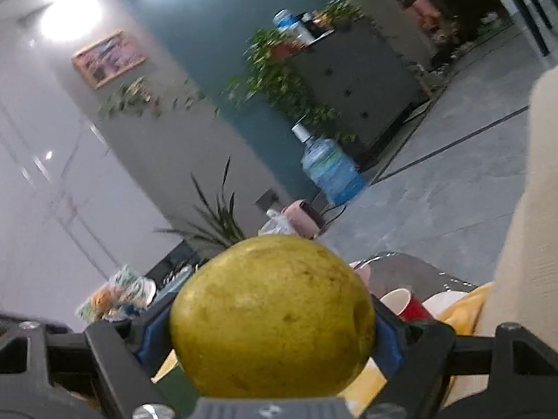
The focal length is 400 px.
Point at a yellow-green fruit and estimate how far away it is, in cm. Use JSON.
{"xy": [275, 319], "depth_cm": 9.5}
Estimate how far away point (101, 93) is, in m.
2.27
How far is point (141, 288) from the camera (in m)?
2.00
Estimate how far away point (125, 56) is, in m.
2.41
